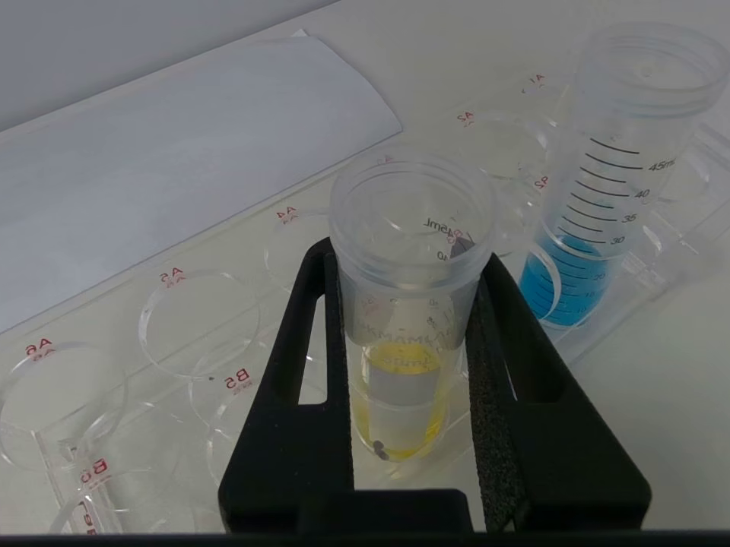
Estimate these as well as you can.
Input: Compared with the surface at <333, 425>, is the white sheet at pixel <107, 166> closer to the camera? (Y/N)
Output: N
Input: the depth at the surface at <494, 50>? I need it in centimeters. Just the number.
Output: 31
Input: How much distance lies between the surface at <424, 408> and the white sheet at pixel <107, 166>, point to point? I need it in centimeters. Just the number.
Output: 21
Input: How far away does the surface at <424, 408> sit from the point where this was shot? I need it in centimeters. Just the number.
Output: 13
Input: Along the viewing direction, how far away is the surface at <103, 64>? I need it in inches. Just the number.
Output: 10
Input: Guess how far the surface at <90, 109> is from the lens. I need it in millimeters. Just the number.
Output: 263
